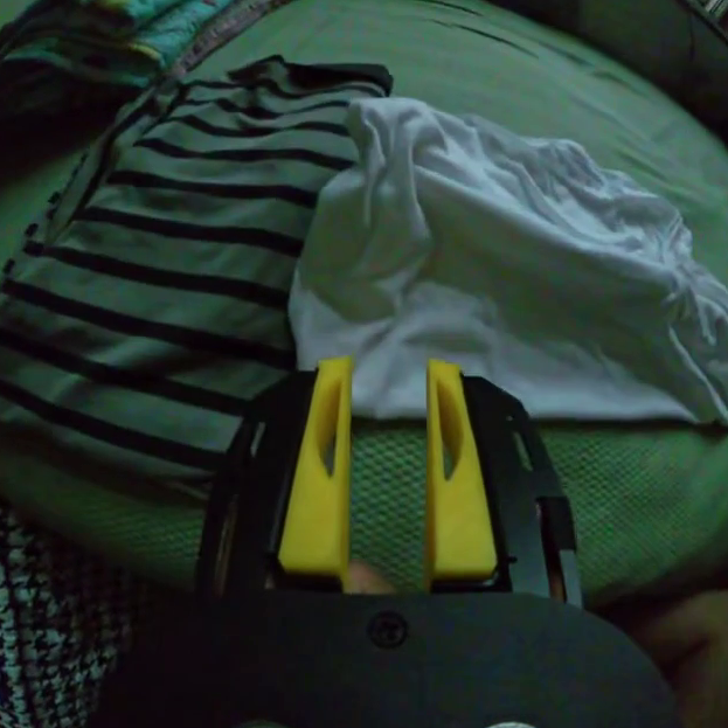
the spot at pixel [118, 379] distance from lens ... 16.4 centimetres.
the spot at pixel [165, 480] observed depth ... 16.4 centimetres.
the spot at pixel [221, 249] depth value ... 18.5 centimetres.
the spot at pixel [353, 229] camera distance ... 18.5 centimetres.
